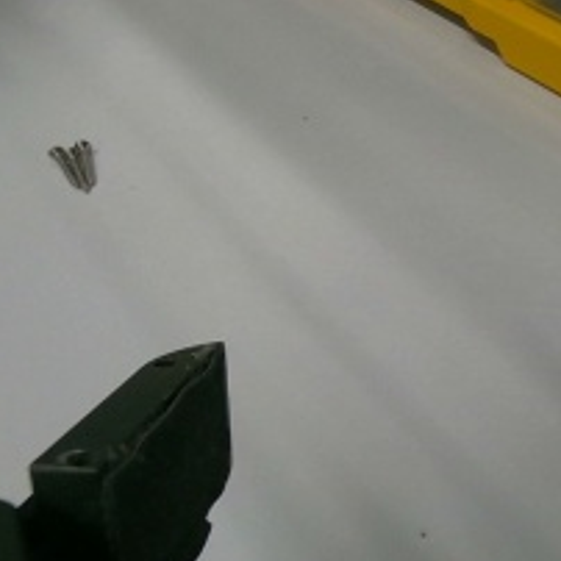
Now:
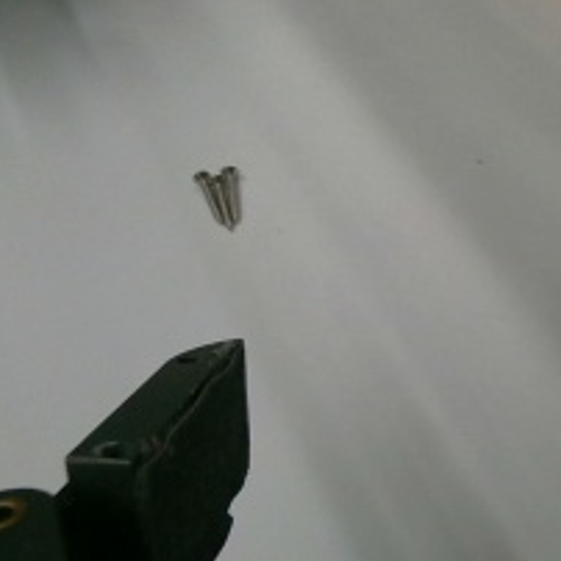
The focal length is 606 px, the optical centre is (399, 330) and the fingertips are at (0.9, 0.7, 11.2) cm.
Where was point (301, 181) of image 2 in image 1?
[149, 148]
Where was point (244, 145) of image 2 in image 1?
[94, 124]
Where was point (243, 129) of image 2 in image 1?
[93, 111]
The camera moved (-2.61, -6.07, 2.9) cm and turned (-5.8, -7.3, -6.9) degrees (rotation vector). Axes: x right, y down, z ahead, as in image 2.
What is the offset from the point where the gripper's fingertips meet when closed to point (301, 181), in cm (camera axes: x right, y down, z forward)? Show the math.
In image 1: (149, 148)
Lens distortion: small
Without the rotation = (149, 148) rotated by (5.8, 7.3, 6.9) degrees = (254, 64)
Shift in y = 64 - 181 = -117 px
Pixels from centre = 64 - 330 = -266 px
Depth = (focal length × move down - pixels from centre × move ahead) / shift = (606 × (-6.07) - (-266) × 2.9) / (-117) = (-3678.42 - (-771.4)) / (-117) = -2907.02 / (-117) = 24.8 cm
Right of the camera = (x - centre x) × depth / focal length = (301 - 399) × 24.8 / 606 = -4.0 cm
Down from the camera = (y - centre y) × depth / focal length = (181 - 330) × 24.8 / 606 = -6.1 cm
From the fingertips = (right, down, depth) - fingertips = (-4.0, -6.1, 24.8) - (0.9, 0.7, 11.2) = (-4.9, -6.8, 13.6) cm
Would the fingertips close on that exact spot? no
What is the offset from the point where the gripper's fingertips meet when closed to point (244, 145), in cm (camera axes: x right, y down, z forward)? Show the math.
In image 1: (94, 124)
Lens distortion: small
Without the rotation = (94, 124) rotated by (5.8, 7.3, 6.9) degrees = (204, 35)
Shift in y = 35 - 145 = -110 px
Pixels from centre = 35 - 330 = -295 px
Depth = (focal length × move down - pixels from centre × move ahead) / shift = (606 × (-6.07) - (-295) × 2.9) / (-110) = (-3678.42 - (-855.5)) / (-110) = -2822.92 / (-110) = 25.7 cm
Right of the camera = (x - centre x) × depth / focal length = (244 - 399) × 25.7 / 606 = -6.6 cm
Down from the camera = (y - centre y) × depth / focal length = (145 - 330) × 25.7 / 606 = -7.8 cm
From the fingertips = (right, down, depth) - fingertips = (-6.6, -7.8, 25.7) - (0.9, 0.7, 11.2) = (-7.5, -8.5, 14.5) cm
Would the fingertips close on that exact spot? no
